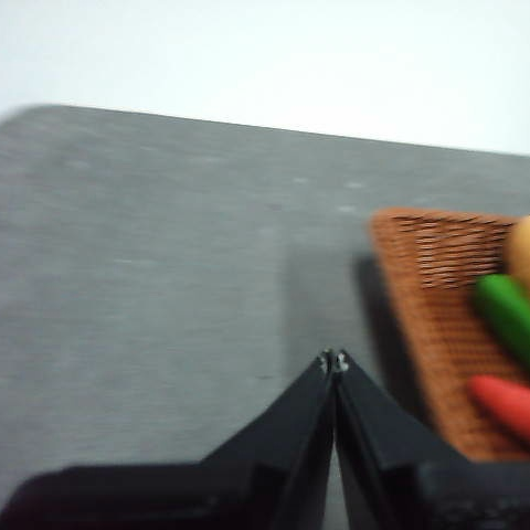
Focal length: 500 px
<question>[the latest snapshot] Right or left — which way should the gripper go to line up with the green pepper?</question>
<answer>right</answer>
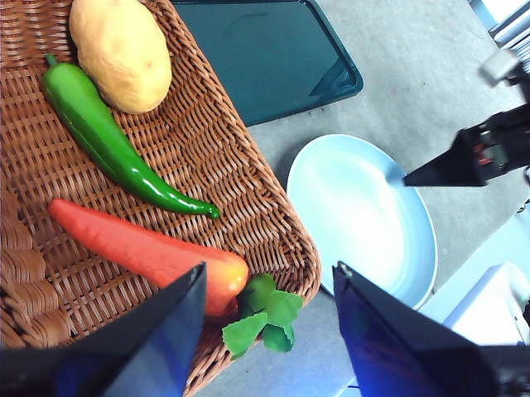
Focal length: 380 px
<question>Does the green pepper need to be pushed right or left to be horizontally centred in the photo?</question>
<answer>right</answer>
